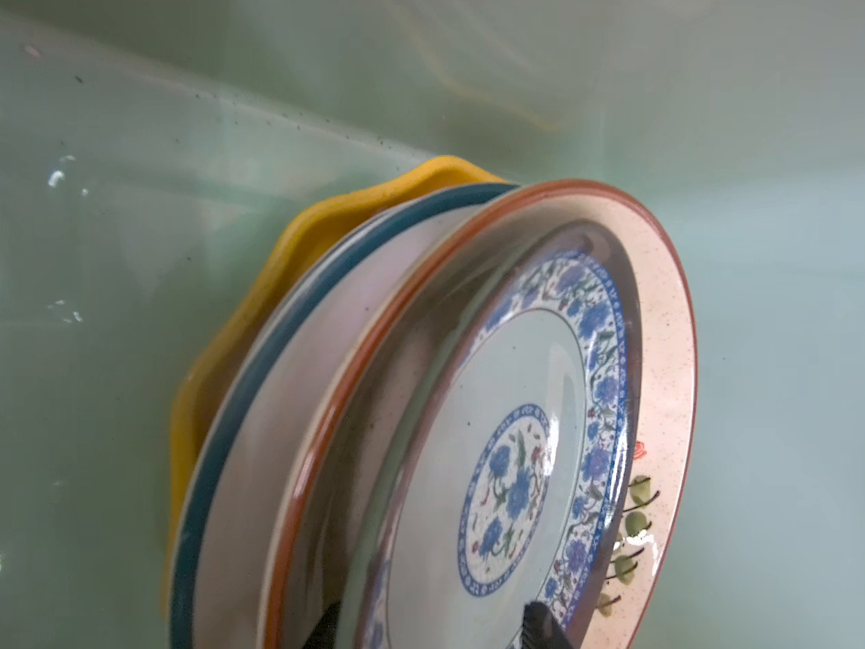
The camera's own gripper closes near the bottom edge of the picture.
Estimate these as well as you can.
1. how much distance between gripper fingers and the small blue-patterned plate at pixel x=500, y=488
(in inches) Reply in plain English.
The Euclidean distance from the gripper fingertips to the small blue-patterned plate at pixel x=500, y=488 is 1.9 inches.
